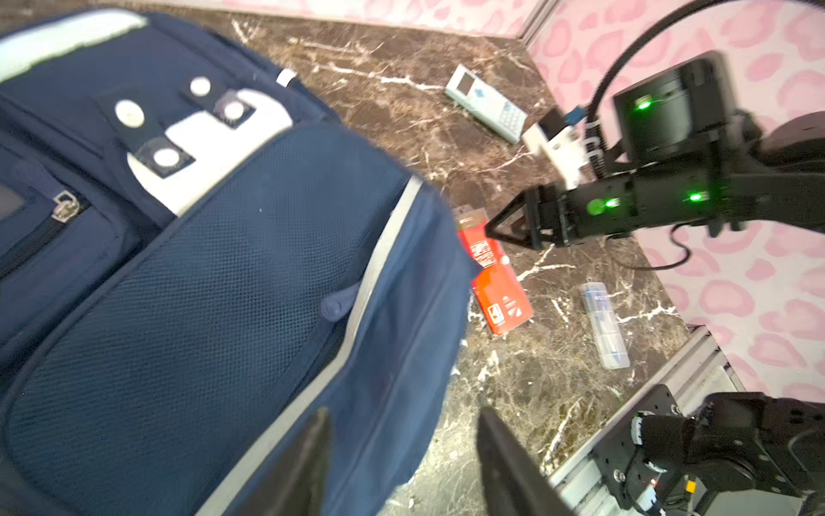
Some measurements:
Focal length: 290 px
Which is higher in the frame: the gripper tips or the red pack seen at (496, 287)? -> The red pack seen at (496, 287) is higher in the frame.
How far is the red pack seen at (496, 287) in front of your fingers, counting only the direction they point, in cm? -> Still 29.0 centimeters.
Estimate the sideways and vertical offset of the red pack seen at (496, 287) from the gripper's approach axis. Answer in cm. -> Move 13.5 centimeters right and 13.6 centimeters down.
